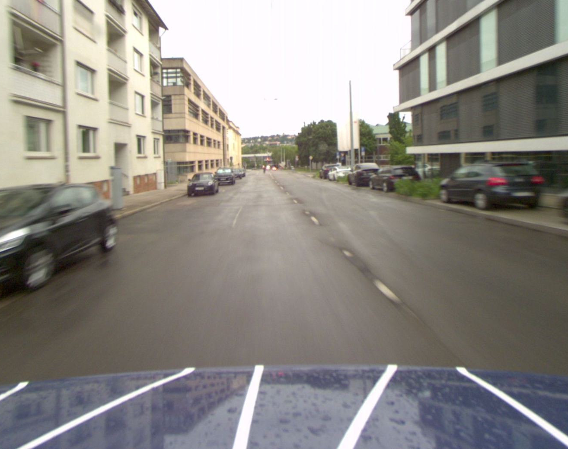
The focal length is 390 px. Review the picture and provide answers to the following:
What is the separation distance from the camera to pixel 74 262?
6471 millimetres

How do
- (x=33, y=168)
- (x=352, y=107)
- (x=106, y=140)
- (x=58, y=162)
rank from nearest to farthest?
1. (x=33, y=168)
2. (x=58, y=162)
3. (x=106, y=140)
4. (x=352, y=107)

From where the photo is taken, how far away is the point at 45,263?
566cm

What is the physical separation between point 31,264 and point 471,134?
22.8 metres

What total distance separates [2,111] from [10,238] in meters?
8.42

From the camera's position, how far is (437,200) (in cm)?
1669

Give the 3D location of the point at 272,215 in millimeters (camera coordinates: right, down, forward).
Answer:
(-462, -352, 13414)

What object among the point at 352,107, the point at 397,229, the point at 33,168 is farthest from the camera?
the point at 352,107

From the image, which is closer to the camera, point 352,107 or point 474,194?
point 474,194

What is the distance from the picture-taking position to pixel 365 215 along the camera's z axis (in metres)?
12.8

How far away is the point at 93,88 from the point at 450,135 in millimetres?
20750

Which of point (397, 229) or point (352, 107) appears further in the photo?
point (352, 107)

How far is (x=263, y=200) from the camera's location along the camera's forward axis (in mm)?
19308

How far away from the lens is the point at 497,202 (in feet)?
39.7

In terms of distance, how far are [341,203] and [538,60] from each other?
9.96 metres

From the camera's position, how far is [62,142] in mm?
14483

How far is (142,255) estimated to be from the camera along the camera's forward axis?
7924 millimetres

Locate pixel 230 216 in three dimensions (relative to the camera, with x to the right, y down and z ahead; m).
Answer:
(-1.93, -0.35, 13.77)

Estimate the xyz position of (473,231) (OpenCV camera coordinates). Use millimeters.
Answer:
(4384, 107, 9662)

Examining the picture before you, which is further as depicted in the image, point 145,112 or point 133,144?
point 145,112

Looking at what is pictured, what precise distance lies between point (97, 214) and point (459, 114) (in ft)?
72.9

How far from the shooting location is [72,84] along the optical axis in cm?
1508

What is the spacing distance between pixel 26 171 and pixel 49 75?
4.34 meters
